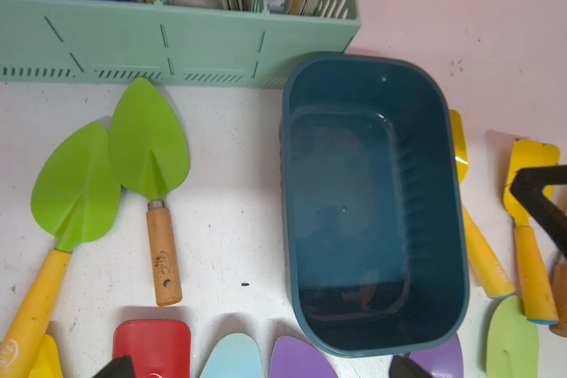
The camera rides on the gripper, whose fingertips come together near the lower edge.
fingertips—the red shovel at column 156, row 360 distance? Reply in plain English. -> Around 7.3 in, I'd say.
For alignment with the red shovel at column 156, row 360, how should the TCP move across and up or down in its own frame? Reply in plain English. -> Move the gripper 3.6 in to the left and 4.9 in down.
